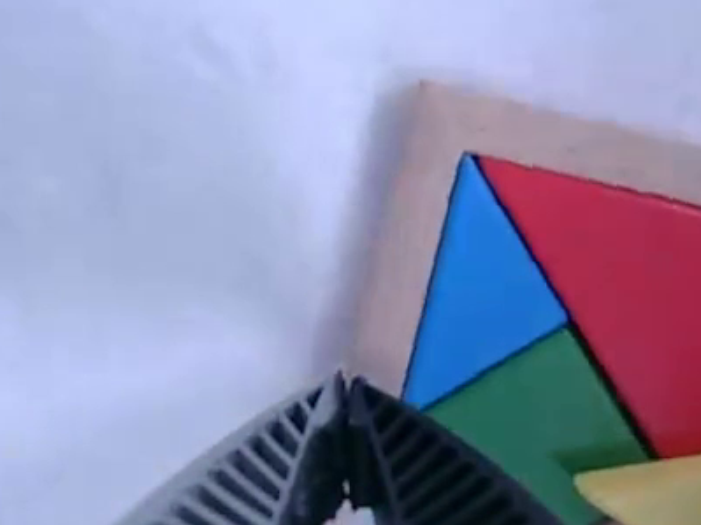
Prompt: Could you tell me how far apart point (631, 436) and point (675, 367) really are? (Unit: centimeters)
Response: Straight line: 1.4cm.

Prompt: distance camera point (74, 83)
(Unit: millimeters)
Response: Point (74, 83) sits about 136mm away.

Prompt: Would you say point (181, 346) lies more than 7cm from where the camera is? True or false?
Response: True.

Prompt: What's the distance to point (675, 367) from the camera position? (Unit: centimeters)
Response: Point (675, 367) sits about 13.6cm away.

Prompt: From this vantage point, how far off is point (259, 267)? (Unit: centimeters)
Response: I'd estimate 14.1cm.

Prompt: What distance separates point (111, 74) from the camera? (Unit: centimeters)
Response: I'd say 13.5cm.

